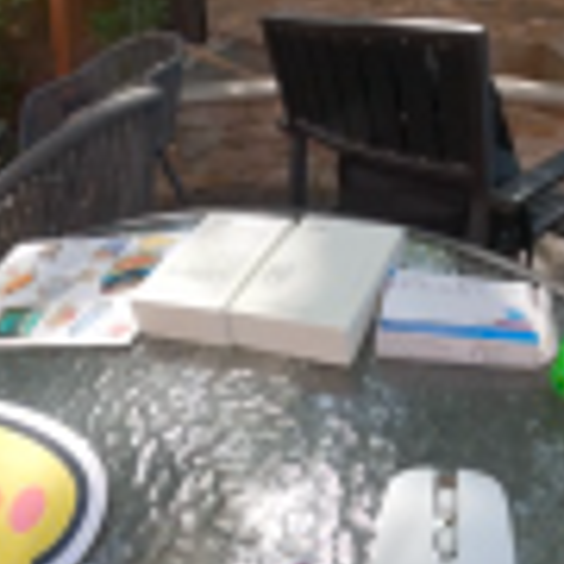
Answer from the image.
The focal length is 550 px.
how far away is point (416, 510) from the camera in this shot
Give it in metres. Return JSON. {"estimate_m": 0.20}
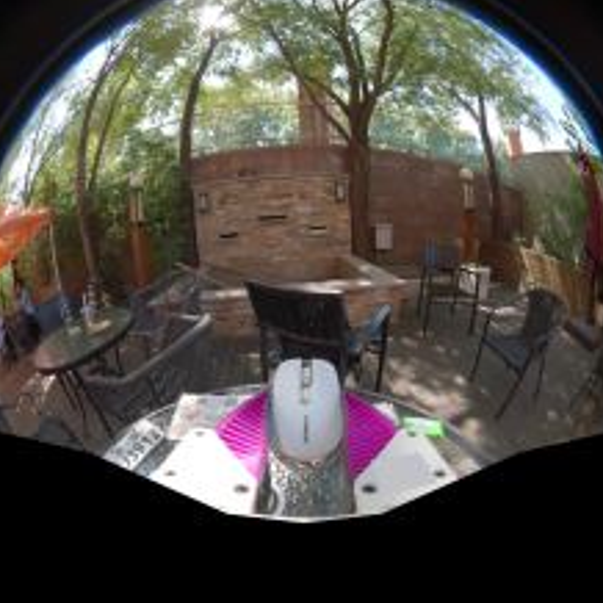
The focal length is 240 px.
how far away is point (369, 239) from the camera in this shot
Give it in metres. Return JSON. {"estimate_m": 4.08}
